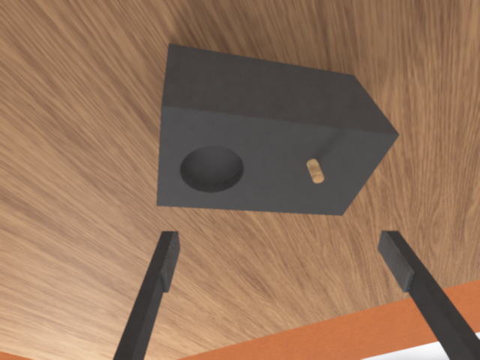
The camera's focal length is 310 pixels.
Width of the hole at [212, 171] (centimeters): 3.4 cm
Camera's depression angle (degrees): 44°
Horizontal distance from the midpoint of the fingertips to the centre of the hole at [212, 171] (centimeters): 3.1 cm
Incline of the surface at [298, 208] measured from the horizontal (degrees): 0°
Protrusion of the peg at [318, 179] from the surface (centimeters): 1.2 cm
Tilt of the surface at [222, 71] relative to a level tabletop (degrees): 90°
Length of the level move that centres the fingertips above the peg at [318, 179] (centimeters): 2.7 cm
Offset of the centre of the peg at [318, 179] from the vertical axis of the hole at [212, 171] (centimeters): 5.4 cm
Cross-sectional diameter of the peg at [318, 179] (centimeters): 0.6 cm
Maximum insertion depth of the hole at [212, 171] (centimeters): 0.7 cm
